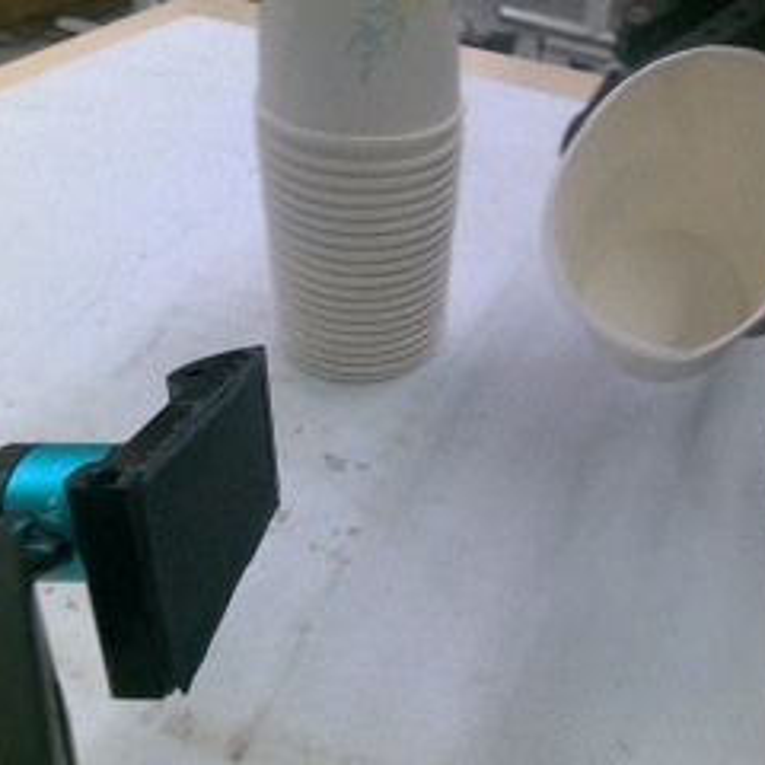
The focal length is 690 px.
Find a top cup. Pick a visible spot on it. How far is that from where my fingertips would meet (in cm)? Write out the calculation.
Where the fingertips would meet: pixel (524, 427), depth ~ 11.4 cm
Top cup: pixel (358, 55), depth ~ 19.9 cm
Ahead = object depth - fingertip depth = 19.9 - 11.4 = 8.5 cm
Right of the fingertips ~ -4.0 cm
Down from the fingertips ~ -10.1 cm
Distance = sqrt(ahead**2 + right**2 + down**2) = sqrt(8.5**2 + (-4.0)**2 + (-10.1)**2) = 13.8 cm
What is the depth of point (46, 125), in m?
0.42
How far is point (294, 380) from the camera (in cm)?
28.0
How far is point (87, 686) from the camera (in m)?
0.19
